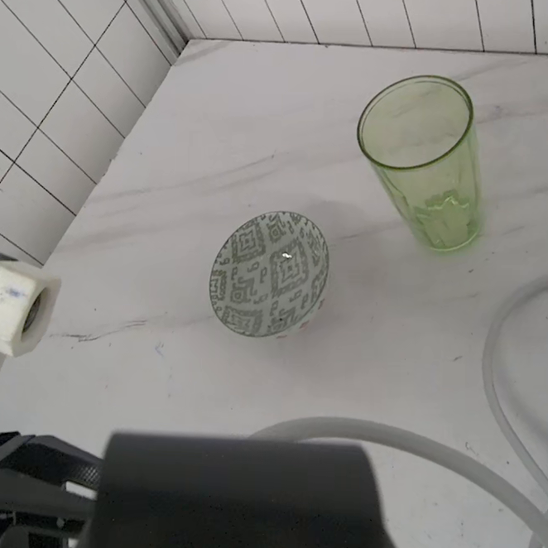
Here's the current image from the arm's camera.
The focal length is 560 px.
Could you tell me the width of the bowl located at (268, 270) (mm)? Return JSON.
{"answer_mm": 111}
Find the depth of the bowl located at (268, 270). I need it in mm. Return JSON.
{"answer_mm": 550}
